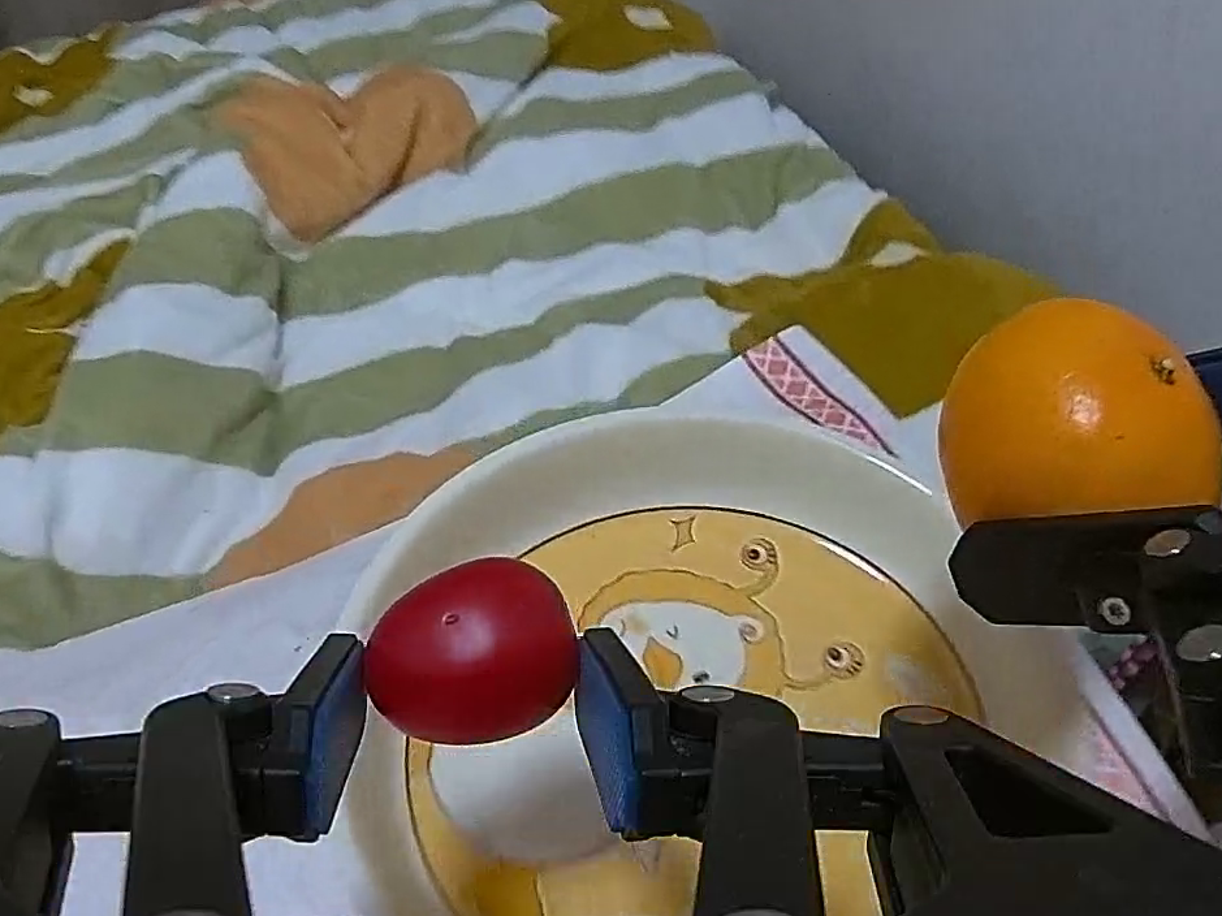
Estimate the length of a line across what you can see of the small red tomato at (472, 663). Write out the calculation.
Physical size: about 2.7 cm
Opposite edges: (437, 574), (503, 739)
Size in pixels = sqrt((503 - 437)^2 + (739 - 574)^2) = 178 px
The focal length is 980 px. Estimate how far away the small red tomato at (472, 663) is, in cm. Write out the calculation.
Depth = focal length * physical size / size in pixels = 980 * 2.7 / 178 = 14.9 cm
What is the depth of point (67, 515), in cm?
49.8
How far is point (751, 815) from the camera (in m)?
0.08
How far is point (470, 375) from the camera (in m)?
0.61
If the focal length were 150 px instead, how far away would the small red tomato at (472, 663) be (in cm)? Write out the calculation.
Depth = focal length * physical size / size in pixels = 150 * 2.7 / 178 = 2.3 cm
